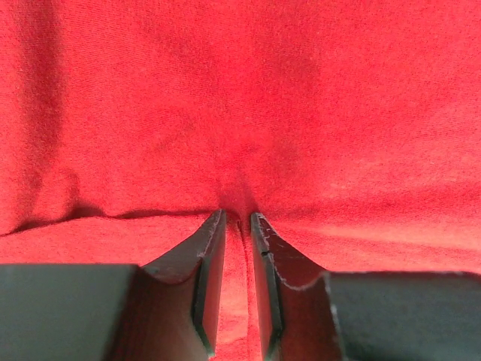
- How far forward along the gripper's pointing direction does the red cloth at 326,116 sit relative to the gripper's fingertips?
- 2 cm.
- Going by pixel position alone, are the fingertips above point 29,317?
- Yes.
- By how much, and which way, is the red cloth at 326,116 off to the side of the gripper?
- Right 4 cm.
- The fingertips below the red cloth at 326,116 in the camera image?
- Yes.
